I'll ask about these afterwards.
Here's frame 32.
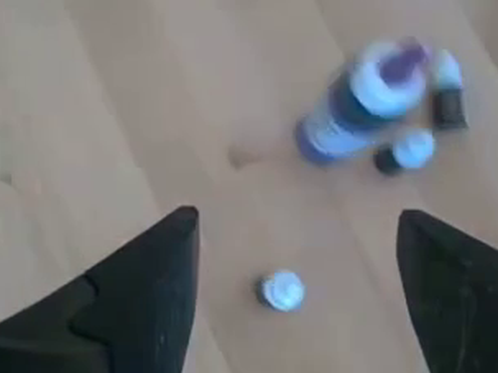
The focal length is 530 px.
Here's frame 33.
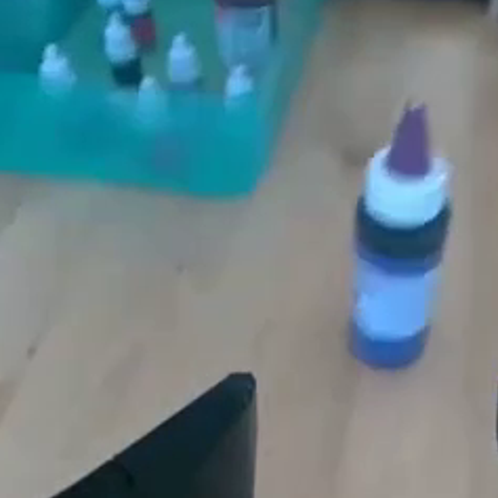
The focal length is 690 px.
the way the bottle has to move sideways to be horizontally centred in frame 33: left.
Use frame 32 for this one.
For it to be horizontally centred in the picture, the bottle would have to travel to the left.
